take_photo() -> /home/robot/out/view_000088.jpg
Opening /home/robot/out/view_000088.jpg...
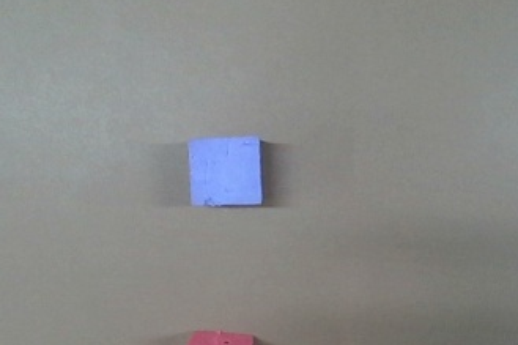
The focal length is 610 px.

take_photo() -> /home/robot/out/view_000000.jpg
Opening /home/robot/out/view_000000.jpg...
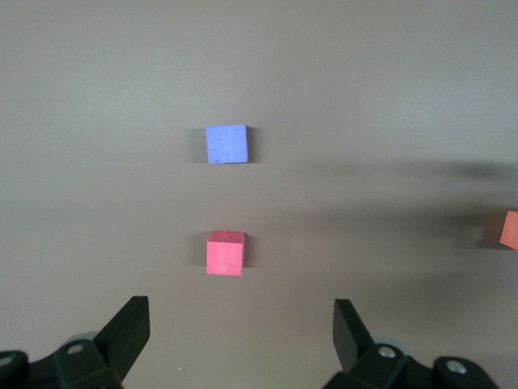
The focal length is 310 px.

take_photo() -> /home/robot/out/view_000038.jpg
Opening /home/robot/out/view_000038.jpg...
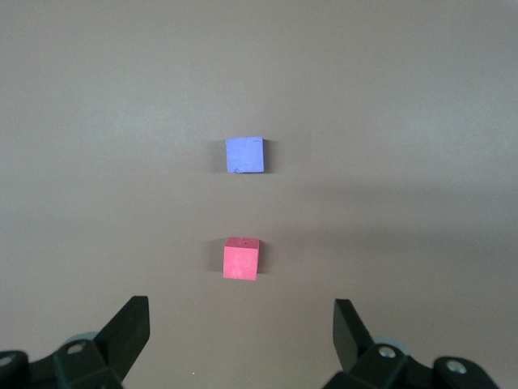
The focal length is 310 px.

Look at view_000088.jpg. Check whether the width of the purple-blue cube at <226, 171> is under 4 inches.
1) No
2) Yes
2
